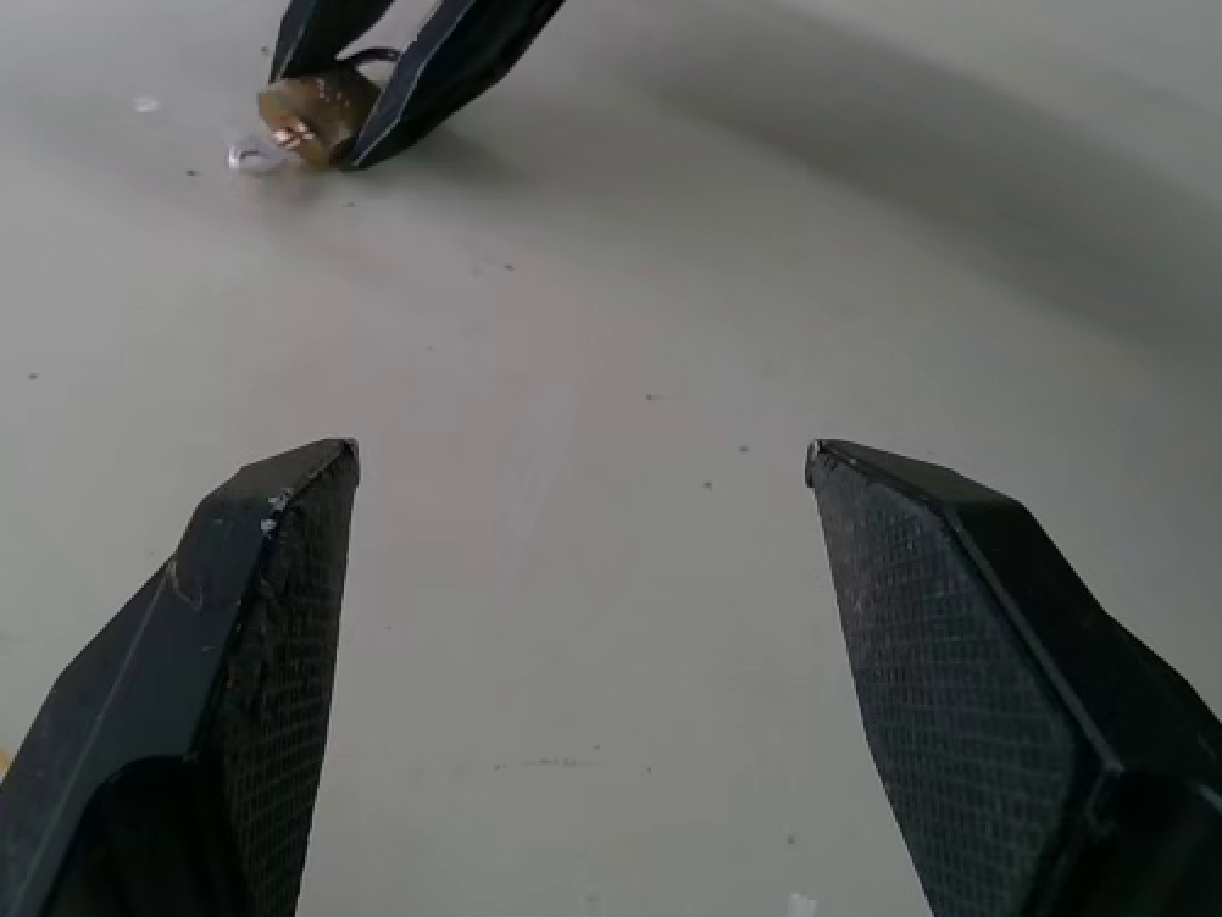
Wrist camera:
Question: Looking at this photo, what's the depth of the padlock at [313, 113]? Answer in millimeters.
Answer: 232 millimeters

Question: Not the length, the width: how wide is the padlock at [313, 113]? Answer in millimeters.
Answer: 23 millimeters

